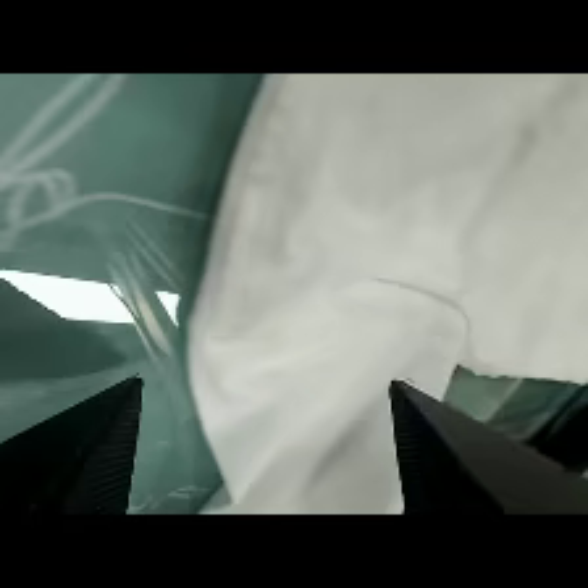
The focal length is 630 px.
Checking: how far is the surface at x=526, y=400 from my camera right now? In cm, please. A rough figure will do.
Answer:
~59 cm
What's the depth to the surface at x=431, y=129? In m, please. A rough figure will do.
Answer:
~0.21 m
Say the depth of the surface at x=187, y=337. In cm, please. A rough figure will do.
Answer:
~21 cm
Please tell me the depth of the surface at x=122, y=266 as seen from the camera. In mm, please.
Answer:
~169 mm
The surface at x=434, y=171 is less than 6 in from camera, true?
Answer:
no
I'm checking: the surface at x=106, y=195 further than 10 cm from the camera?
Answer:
yes
